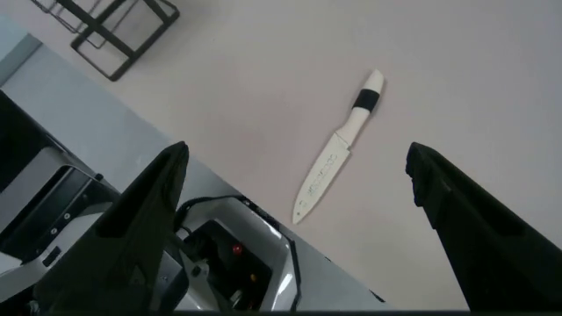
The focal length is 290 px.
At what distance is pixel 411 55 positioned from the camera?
333 millimetres

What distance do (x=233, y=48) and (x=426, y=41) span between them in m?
0.241

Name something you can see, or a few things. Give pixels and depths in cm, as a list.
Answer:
- pale beige worktop (262, 71): 37.4 cm

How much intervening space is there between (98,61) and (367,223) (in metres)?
0.455

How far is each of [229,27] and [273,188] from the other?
0.770ft

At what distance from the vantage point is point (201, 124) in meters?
0.378

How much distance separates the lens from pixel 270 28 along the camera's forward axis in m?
0.386

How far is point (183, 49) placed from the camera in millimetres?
413

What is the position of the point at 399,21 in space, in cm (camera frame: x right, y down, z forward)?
(14.5, -16.1, 34.5)

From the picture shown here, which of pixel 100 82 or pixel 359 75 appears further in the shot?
pixel 100 82

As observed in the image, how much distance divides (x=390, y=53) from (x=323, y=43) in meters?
0.081

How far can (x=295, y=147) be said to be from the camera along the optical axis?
0.341 metres

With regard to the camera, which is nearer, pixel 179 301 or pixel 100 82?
pixel 179 301

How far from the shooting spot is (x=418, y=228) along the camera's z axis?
293 millimetres

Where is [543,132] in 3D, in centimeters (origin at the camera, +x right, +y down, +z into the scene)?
(26.5, -2.3, 28.6)

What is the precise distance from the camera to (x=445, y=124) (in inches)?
12.12

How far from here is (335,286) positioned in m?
0.977

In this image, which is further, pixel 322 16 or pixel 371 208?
pixel 322 16
